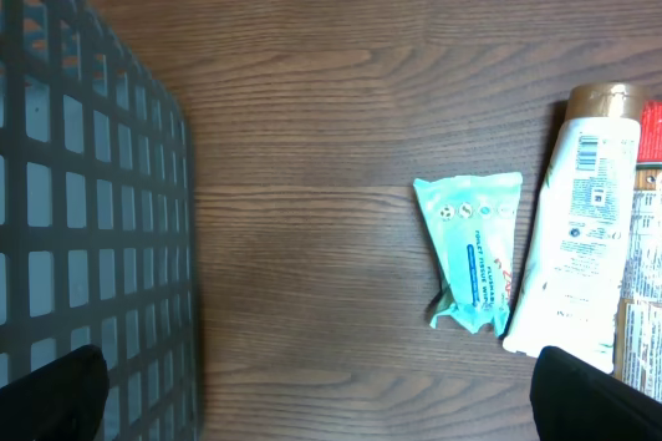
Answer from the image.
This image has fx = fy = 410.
Report the depth value at the packet @ (661, 338). In inches, please. Digits only.
11.3

Side offset from my fingertips to the teal pouch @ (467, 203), in inches? Digits only. Count right as positive.
+4.8

How far is the teal pouch in front of your fingers, counting only the direction they point, in inches? Digits only.
8.7

How far should the hand move laterally to line up with the packet @ (661, 338), in inches? Digits only. Use signs: + is right.
+9.9

